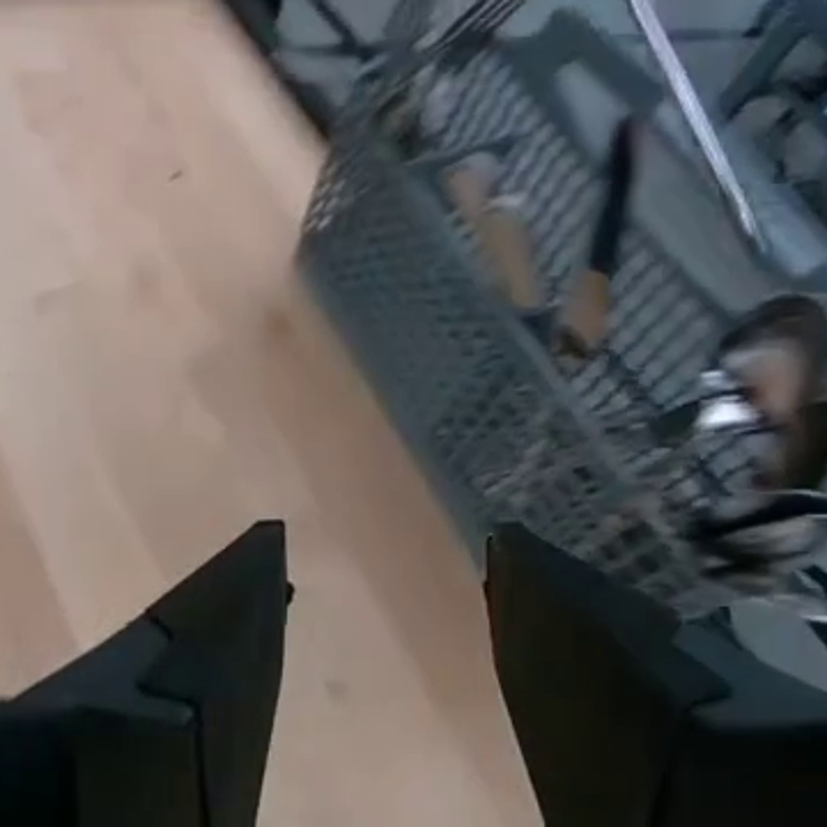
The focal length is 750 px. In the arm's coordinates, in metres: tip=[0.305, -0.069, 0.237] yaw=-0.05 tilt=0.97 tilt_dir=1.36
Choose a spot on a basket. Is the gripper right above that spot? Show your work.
Basket: at (545, 391)
Where the gripper would land: (211, 787)
Offset right in the picture ≈ 0.122 m
Offset up in the picture ≈ 0.146 m
Picture right, in the arm's axes = (cos(yaw), sin(yaw)) = (cos(-0.05), sin(-0.05)) = (0.999, -0.050)
Picture up, in the arm's axes = (-sin(yaw), cos(yaw)) = (0.050, 0.999)
Move = offset right × picture right + offset up × picture up = 0.122 × (0.999, -0.050) + 0.146 × (0.050, 0.999) = (0.129, 0.140) m
Target = tip + move = (0.305, -0.069) + (0.129, 0.140) = (0.434, 0.071) m
Distance to move = √(0.129² + 0.140²) = 0.190 m
Lined up (within 0.02 m)? 0.190 ≥ 0.02, so no
